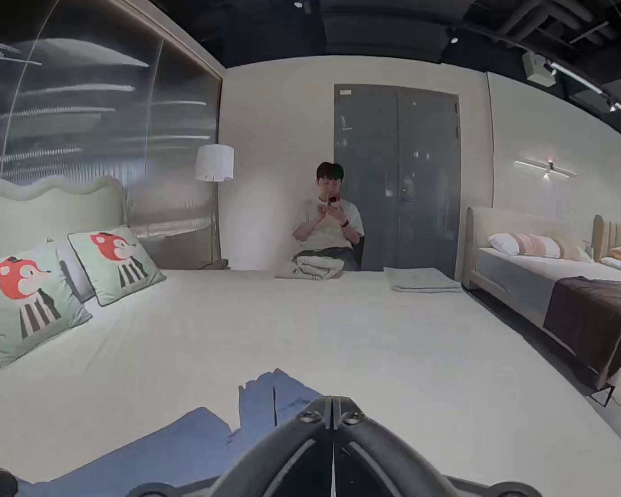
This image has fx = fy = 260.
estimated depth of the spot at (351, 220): 1.80 meters
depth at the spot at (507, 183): 2.43 meters
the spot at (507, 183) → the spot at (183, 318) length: 3.37 meters
